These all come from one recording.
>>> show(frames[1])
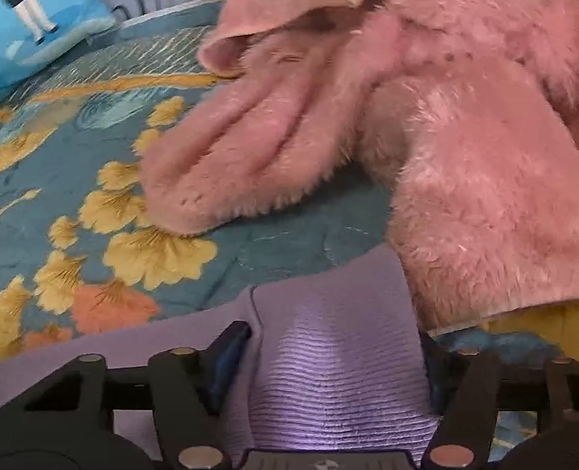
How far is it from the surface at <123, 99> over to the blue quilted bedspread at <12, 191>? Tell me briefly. Estimated: 13.6 centimetres.
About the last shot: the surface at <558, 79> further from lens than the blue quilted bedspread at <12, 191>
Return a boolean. False
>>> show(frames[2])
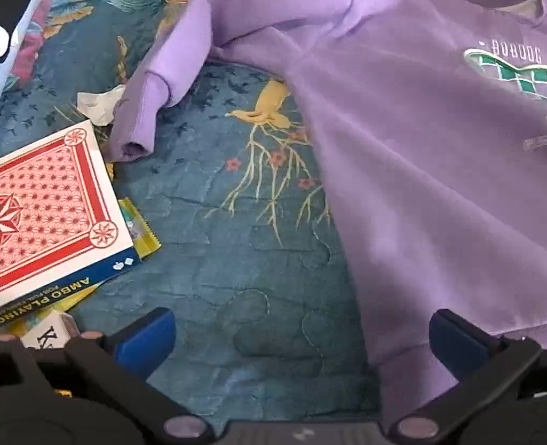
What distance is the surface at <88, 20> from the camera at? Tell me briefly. Its depth is about 39.1 centimetres.
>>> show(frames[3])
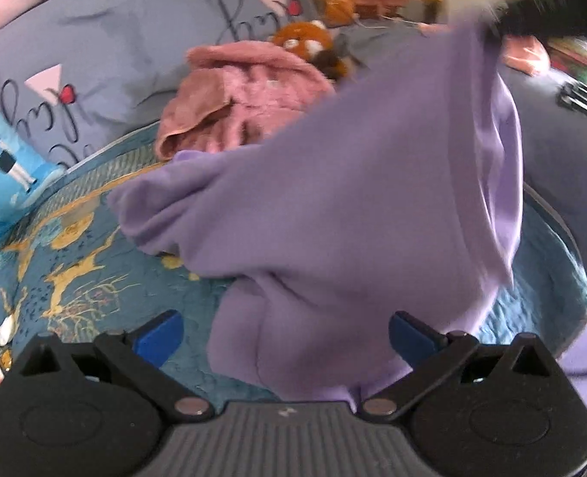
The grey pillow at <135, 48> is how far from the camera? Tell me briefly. Around 60.3 centimetres.
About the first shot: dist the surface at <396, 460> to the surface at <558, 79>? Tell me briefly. Just about 19.8 centimetres.
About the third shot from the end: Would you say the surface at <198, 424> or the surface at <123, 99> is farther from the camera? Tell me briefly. The surface at <123, 99> is farther.
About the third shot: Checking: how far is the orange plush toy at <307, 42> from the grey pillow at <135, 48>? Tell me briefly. My estimate is 41.7 centimetres.
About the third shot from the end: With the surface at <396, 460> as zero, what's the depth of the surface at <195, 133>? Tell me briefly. About 17.5 centimetres further away.
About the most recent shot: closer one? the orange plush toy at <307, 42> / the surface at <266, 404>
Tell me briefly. It looks like the surface at <266, 404> is nearer.
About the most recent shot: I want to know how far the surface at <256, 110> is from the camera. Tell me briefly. 52.4 centimetres or so.
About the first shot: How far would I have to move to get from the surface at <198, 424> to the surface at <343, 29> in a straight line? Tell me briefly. 24.2 centimetres or so.
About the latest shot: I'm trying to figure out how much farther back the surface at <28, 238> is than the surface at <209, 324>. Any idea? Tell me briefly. Around 17.6 centimetres deeper.
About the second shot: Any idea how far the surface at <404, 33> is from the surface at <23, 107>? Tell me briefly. That's roughly 37.2 centimetres.
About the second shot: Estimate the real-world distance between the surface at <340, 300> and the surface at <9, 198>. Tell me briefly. My estimate is 22.9 centimetres.
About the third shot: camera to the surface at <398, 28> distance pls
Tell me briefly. It's roughly 59.9 centimetres from the lens.
